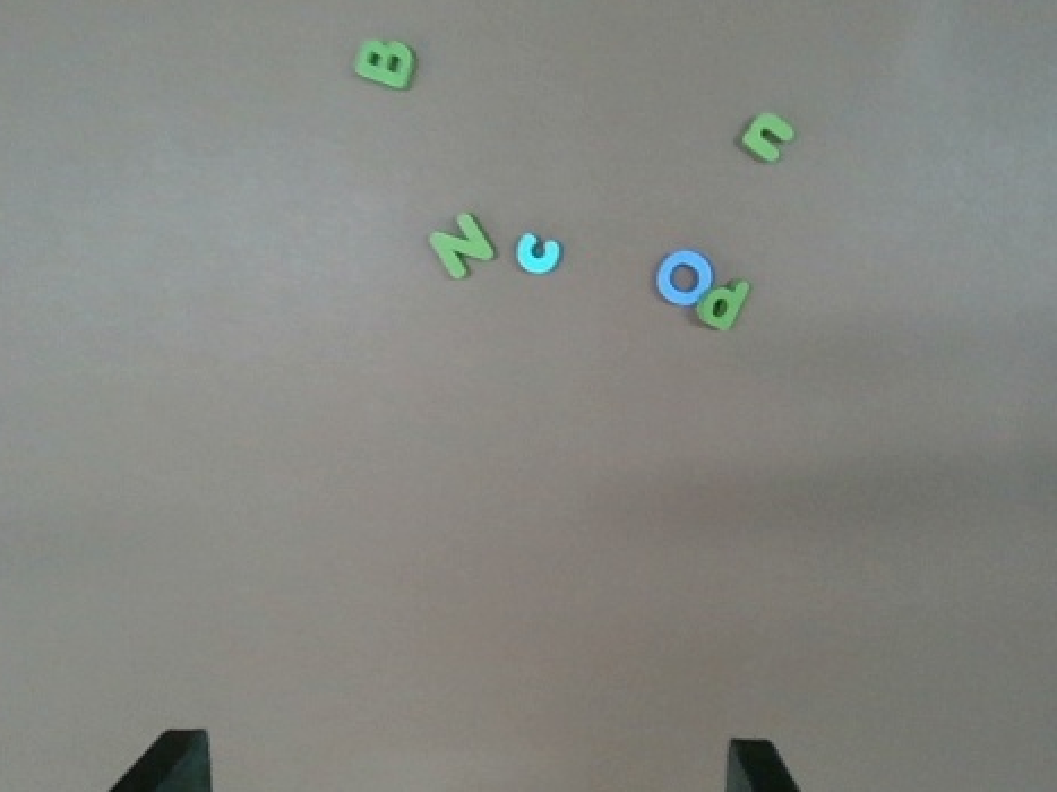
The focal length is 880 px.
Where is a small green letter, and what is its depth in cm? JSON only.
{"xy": [385, 59], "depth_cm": 52.1}
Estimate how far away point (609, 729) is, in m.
0.604
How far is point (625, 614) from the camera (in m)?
0.589
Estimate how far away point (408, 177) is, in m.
0.538
